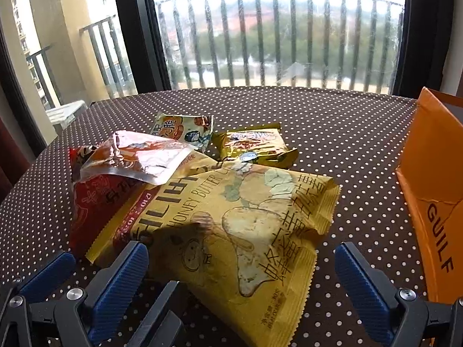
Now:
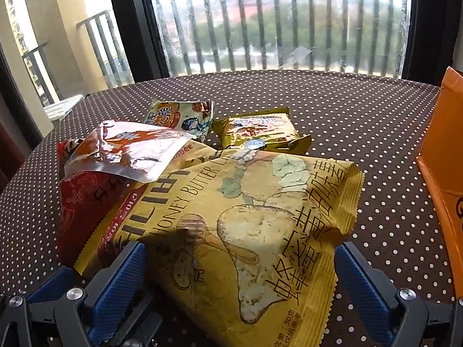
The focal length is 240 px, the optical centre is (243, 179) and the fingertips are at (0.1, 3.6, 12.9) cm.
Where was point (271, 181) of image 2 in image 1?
[263, 190]
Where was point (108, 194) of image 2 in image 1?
[119, 196]
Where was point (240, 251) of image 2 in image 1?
[240, 241]
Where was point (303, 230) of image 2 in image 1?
[288, 228]
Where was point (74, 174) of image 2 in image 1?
[89, 177]
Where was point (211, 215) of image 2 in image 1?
[216, 213]
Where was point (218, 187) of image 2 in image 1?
[221, 192]
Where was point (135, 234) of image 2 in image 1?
[153, 226]
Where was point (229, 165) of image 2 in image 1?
[230, 175]
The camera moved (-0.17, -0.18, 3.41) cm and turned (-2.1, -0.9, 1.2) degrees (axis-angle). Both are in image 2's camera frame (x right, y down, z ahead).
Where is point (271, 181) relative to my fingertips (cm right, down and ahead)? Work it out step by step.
Same point in image 1: (263, 190)
Lens distortion: small
With the camera's turn undone = (263, 190) rotated by (2.1, 0.9, -1.2) degrees = (267, 181)
Shift in x = 267 - 271 = -4 px, too small to triangulate
Estimated depth ~ 13.8 cm
Right of the camera = (x - centre x) * depth / focal length = (271 - 243) * 13.8 / 240 = 1.6 cm
Down from the camera = (y - centre y) * depth / focal length = (181 - 179) * 13.8 / 240 = 0.1 cm
From the fingertips = (right, down, depth) - fingertips = (1.6, 0.1, 13.8) - (0.1, 3.6, 12.9) = (1.5, -3.5, 0.9) cm
Between the fingers? no
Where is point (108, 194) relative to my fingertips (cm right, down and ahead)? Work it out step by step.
Same point in image 1: (119, 196)
Lens distortion: too large to triangulate
Estimated depth ~ 15.9 cm
Right of the camera ~ -10.1 cm
Down from the camera ~ 1.2 cm
From the fingertips = (right, down, depth) - fingertips = (-10.1, 1.2, 15.9) - (0.1, 3.6, 12.9) = (-10.2, -2.4, 3.0) cm
Between the fingers? no
